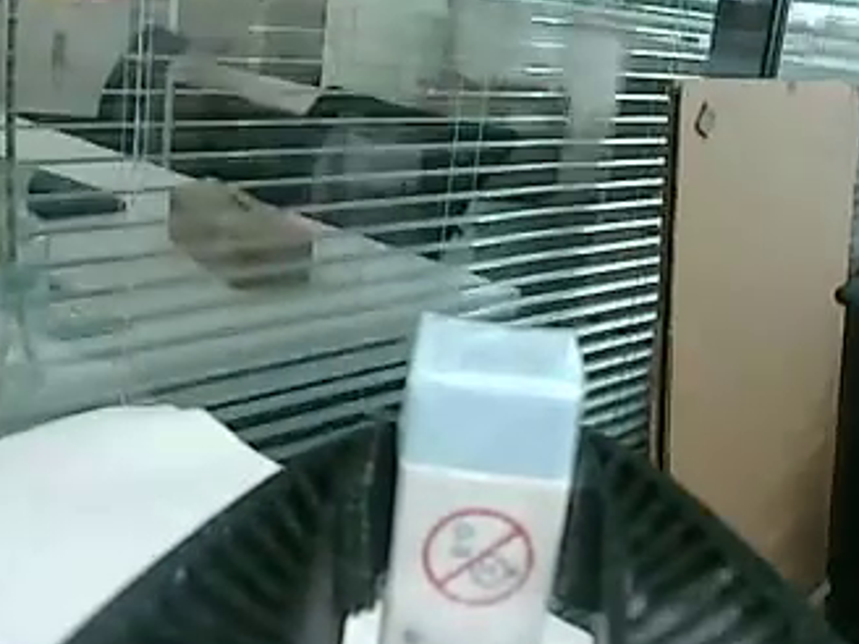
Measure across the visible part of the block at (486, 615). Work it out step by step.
Actual size: about 1.8 cm
Opposite edges: (383, 603), (544, 622)
Size in pixels = sqrt((544 - 383)^2 + (622 - 603)^2) = 162 px
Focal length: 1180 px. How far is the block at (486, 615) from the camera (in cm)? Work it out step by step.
Depth = focal length * actual size / size in pixels = 1180 * 1.8 / 162 = 13.1 cm
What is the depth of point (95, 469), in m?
0.733
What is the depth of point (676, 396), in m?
1.286
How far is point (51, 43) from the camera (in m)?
0.744
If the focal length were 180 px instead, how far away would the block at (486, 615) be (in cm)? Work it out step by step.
Depth = focal length * actual size / size in pixels = 180 * 1.8 / 162 = 2.0 cm
